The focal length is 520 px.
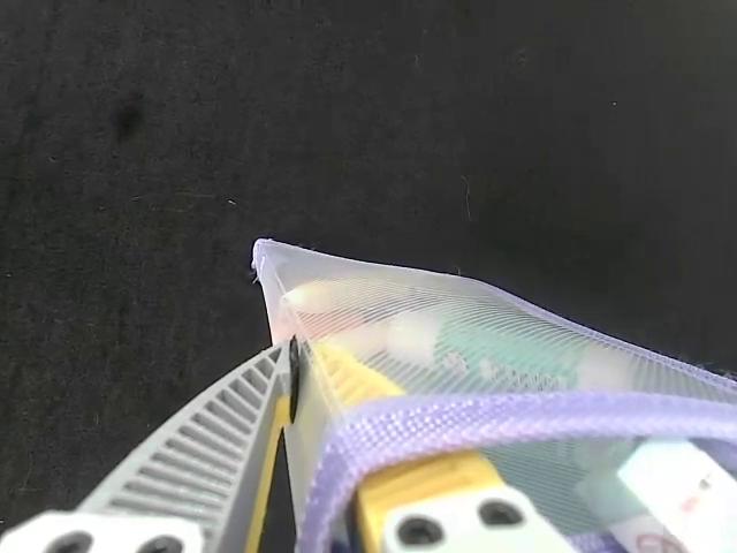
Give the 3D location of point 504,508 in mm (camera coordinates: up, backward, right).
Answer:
(-35, -77, 22)

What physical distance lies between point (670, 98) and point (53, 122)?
351mm

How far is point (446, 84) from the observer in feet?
0.968

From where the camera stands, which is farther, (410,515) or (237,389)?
(237,389)

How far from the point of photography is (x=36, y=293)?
9.80 inches

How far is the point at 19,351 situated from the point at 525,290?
0.266m

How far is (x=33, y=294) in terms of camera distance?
249 mm

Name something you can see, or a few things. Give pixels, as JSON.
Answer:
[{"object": "white box", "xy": [679, 484]}]

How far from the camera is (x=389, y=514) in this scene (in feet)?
0.252

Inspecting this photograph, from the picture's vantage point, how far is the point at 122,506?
82mm

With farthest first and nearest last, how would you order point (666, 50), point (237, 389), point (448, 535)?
1. point (666, 50)
2. point (237, 389)
3. point (448, 535)

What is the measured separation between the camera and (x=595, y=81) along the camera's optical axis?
0.315m

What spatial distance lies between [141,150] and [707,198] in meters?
0.337

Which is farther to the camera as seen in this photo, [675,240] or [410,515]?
[675,240]

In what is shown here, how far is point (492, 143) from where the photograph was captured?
0.989 ft

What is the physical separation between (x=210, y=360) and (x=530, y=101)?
0.230m

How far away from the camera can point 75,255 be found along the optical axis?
253mm

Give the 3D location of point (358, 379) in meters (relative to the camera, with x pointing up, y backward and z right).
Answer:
(-0.023, -0.112, 0.001)
